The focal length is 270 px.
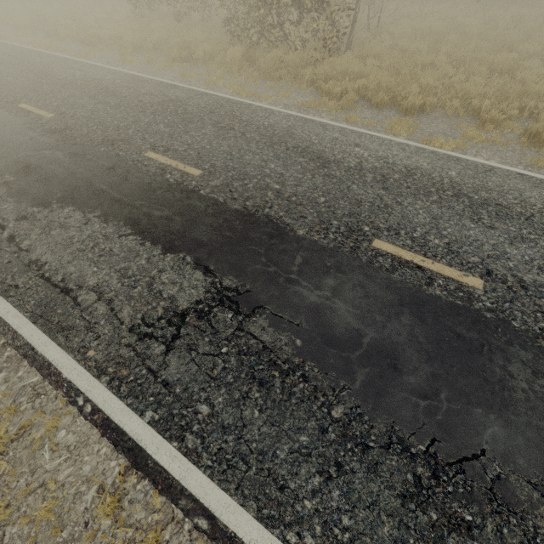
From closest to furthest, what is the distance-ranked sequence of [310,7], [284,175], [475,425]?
[475,425] < [284,175] < [310,7]

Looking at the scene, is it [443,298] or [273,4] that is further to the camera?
[273,4]

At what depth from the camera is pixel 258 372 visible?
302 cm

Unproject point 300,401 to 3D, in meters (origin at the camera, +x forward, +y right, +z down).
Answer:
(2.83, 0.30, 1.35)

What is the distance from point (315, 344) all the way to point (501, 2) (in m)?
25.0

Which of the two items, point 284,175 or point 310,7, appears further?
point 310,7

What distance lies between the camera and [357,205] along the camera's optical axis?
468 cm

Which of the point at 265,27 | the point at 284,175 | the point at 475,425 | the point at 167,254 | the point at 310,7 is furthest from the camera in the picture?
the point at 265,27

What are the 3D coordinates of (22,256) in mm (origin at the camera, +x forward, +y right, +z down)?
(4148, -3805, -240)

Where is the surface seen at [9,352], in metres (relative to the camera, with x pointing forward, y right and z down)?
(3.37, -3.25, 0.99)

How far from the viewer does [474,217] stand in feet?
14.7

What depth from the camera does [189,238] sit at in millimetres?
4246

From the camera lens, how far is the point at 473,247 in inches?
159

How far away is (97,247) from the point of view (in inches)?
165

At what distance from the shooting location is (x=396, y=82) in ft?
25.2

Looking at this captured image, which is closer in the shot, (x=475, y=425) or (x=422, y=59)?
(x=475, y=425)

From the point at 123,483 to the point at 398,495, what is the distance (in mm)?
2504

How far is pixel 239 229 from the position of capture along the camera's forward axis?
435cm

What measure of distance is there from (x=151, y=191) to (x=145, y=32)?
11.6 meters

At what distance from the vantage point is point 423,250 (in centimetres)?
402

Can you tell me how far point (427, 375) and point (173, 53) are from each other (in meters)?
13.0

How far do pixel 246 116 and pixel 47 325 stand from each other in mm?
6329

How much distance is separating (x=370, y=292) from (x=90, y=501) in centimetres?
366
